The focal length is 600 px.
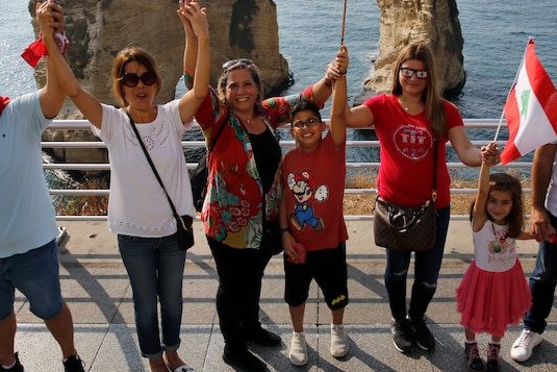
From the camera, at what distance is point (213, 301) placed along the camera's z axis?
16.2 feet

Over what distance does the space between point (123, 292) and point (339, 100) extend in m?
2.63

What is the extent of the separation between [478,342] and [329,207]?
5.16 feet

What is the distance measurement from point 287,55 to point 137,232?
5914cm

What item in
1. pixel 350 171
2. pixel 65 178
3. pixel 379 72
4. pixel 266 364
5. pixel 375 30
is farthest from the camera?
pixel 375 30

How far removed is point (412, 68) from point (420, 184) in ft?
2.44

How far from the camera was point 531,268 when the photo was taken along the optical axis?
17.0ft

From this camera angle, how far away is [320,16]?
250ft

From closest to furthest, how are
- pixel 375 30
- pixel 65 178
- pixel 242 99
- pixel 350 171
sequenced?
1. pixel 242 99
2. pixel 350 171
3. pixel 65 178
4. pixel 375 30

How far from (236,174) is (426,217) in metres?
1.24

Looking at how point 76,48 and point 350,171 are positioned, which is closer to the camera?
point 350,171

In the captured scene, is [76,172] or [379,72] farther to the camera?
[379,72]

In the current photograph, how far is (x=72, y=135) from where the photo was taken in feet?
126

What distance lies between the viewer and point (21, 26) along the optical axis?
71250mm

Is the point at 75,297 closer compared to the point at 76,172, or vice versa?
the point at 75,297

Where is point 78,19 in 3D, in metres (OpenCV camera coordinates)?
(-11.92, -9.97, 36.19)

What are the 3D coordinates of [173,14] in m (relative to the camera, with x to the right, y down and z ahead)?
(-7.30, -11.97, 41.80)

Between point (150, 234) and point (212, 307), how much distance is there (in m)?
1.42

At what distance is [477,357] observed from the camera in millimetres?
4025

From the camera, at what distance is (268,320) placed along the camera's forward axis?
185 inches

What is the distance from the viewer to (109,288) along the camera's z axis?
520 cm

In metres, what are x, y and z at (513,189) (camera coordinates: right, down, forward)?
(1.49, 0.02, 3.74)

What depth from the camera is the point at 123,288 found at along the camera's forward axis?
5.18 m
